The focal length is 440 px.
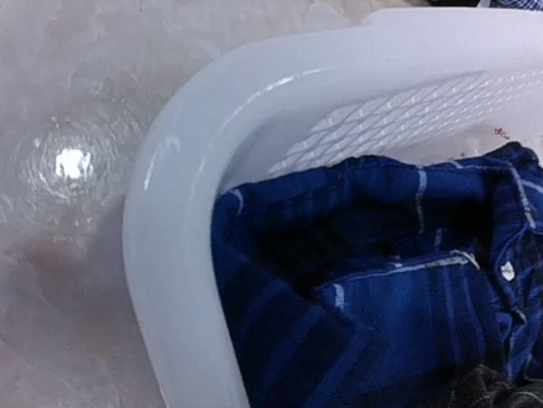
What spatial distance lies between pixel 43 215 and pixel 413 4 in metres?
0.242

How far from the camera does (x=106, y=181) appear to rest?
0.523 ft

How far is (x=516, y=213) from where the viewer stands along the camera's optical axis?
157 mm

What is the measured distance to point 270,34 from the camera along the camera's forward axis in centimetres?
19.7

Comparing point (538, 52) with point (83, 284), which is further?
point (83, 284)

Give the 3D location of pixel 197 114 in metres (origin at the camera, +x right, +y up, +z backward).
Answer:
(-0.013, 0.016, -0.078)

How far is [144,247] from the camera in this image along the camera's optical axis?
0.071 metres

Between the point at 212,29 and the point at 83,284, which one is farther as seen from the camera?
the point at 212,29

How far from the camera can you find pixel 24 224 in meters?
0.143

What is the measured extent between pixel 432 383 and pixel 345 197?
0.216ft

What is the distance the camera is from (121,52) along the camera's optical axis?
164 millimetres

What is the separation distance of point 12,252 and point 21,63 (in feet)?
0.241

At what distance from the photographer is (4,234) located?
0.140m

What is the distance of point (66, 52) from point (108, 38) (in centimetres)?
1.9

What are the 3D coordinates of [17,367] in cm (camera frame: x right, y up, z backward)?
(-9.4, -6.3, -13.8)

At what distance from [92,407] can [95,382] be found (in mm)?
11

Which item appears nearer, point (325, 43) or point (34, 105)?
point (325, 43)

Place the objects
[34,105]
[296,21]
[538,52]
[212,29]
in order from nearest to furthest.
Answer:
[538,52] → [34,105] → [212,29] → [296,21]

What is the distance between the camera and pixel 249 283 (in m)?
0.092

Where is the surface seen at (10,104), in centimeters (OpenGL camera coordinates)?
(-9.9, 3.7, -14.3)

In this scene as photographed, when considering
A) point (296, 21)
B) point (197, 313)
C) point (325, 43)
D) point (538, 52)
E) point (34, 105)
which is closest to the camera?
point (197, 313)

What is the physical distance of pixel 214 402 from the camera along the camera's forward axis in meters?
0.067

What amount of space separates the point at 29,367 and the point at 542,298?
207 mm
